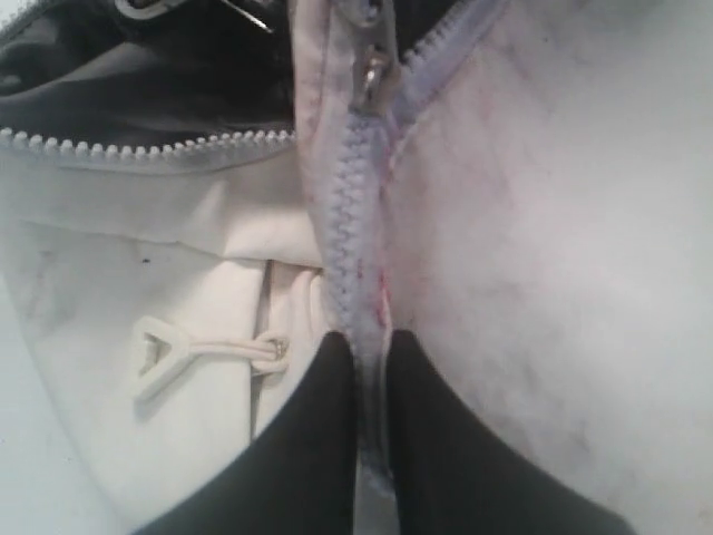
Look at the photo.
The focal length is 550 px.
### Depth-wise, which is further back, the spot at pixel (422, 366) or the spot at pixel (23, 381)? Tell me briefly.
It would be the spot at pixel (23, 381).

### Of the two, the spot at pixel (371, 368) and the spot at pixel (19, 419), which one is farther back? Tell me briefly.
The spot at pixel (19, 419) is further.

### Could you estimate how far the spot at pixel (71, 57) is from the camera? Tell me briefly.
Looks like 16.6 cm.

